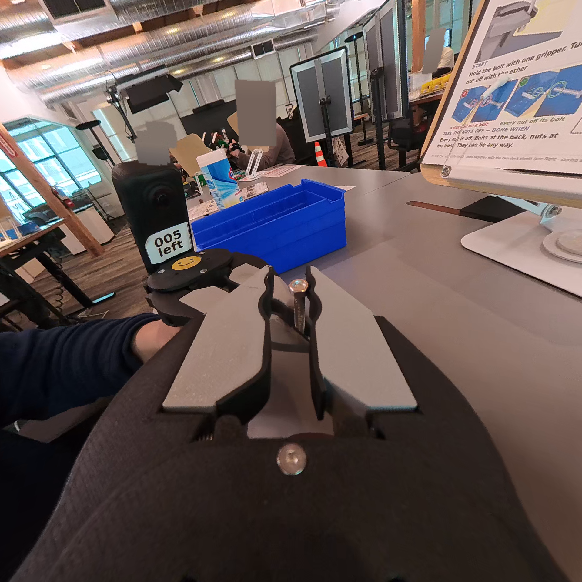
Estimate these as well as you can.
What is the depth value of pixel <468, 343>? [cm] 23.7
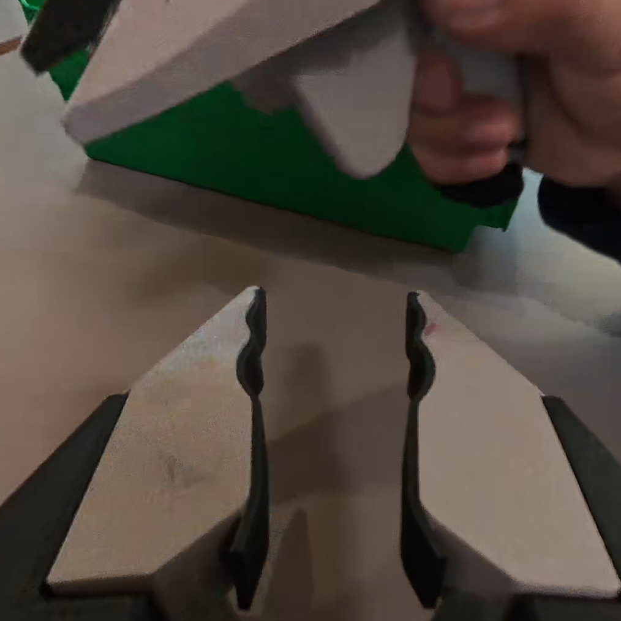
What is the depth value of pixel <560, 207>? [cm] 22.7
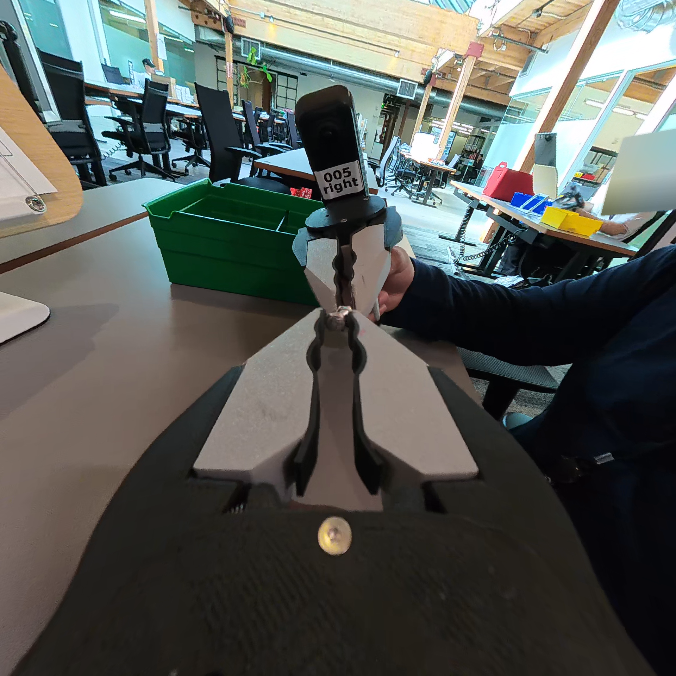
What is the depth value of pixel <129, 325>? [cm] 31.1
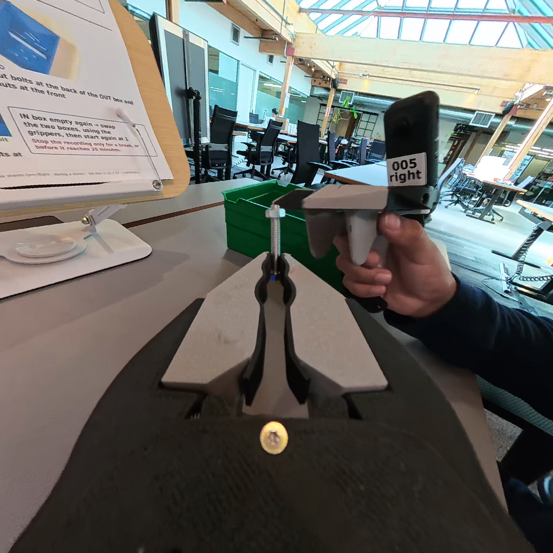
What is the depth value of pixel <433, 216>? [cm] 442.7
